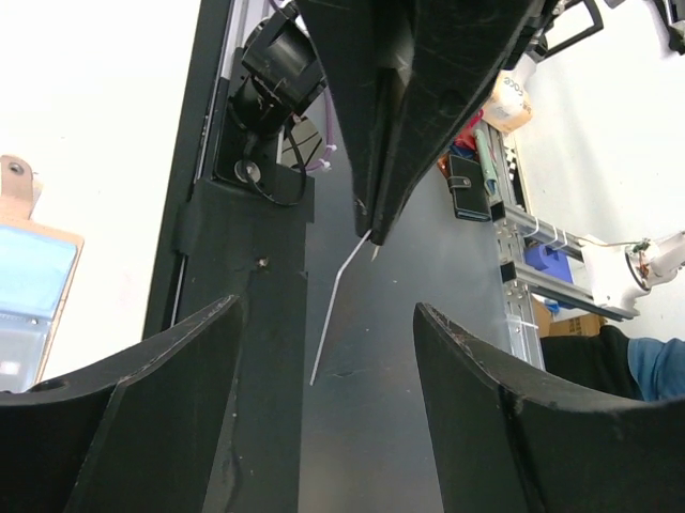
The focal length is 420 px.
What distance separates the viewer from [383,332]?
514mm

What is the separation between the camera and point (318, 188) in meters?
0.53

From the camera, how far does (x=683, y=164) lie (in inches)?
74.67

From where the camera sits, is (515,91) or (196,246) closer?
(196,246)

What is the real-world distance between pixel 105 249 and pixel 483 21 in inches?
14.33

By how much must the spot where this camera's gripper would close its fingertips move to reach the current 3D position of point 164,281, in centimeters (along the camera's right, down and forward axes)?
(-15.7, 0.2, 23.7)

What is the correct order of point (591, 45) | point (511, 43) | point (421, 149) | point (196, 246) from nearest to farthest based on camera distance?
point (511, 43) → point (421, 149) → point (196, 246) → point (591, 45)

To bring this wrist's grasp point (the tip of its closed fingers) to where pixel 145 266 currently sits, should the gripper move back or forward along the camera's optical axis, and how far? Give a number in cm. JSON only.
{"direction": "forward", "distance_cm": 22.8}

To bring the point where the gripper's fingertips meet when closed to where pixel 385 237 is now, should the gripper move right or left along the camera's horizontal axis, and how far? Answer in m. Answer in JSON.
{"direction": "right", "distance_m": 0.023}

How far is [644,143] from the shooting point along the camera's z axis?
2.05 m

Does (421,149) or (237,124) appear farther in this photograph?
(237,124)

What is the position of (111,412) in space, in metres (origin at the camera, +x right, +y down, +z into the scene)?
(-0.037, 0.025, 0.068)

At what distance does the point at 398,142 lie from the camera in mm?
130

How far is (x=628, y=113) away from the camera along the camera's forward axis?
214.9 centimetres

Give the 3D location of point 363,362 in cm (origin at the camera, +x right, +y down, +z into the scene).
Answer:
(2.6, 11.6, 48.3)

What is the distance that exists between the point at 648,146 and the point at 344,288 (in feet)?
7.30

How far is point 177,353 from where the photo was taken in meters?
0.10

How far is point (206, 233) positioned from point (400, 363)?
0.28 m

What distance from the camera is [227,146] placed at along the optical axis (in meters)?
0.46

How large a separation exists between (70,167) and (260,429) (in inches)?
11.44

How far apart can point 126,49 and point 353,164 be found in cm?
41.8

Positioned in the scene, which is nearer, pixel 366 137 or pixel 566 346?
pixel 366 137

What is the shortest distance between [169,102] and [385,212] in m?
0.38

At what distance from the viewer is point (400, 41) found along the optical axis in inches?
4.15

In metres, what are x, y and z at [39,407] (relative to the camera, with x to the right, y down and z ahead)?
(-0.038, 0.018, 0.052)

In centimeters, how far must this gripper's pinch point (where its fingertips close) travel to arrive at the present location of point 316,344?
31.5

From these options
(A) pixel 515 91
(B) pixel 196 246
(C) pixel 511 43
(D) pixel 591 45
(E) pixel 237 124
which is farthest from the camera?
(D) pixel 591 45
